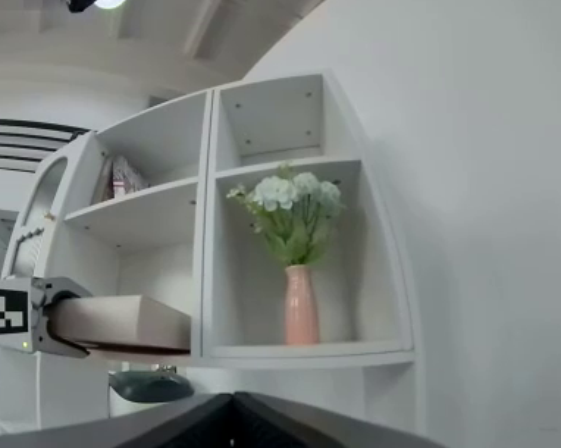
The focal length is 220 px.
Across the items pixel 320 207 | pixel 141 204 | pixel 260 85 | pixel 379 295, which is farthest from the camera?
pixel 260 85

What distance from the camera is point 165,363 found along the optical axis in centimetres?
24.2

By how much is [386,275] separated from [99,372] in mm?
715

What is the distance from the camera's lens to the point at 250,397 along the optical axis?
0.084m

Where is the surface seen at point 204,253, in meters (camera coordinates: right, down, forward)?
(-0.115, 0.042, 0.323)

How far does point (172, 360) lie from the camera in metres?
0.244

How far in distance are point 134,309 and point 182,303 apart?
327mm

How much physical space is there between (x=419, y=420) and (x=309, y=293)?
24.2cm

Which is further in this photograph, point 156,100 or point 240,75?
point 240,75

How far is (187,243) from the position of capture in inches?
23.30

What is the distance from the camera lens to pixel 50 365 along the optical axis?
0.828ft

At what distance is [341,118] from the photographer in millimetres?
468

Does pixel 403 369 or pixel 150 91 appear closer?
pixel 403 369

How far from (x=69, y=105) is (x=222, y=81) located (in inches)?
101.57

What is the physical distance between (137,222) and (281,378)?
546 mm

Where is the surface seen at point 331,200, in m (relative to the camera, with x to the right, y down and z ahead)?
(0.080, -0.038, 0.360)

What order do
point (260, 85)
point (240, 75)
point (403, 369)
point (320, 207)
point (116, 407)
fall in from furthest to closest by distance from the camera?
point (240, 75), point (116, 407), point (260, 85), point (320, 207), point (403, 369)

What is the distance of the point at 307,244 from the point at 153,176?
674 mm

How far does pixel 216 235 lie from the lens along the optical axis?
0.355m

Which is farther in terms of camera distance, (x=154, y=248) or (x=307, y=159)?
(x=154, y=248)

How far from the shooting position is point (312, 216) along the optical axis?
1.245 feet

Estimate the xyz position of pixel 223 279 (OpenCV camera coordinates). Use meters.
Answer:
(-0.095, 0.093, 0.359)

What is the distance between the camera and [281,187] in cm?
33.8
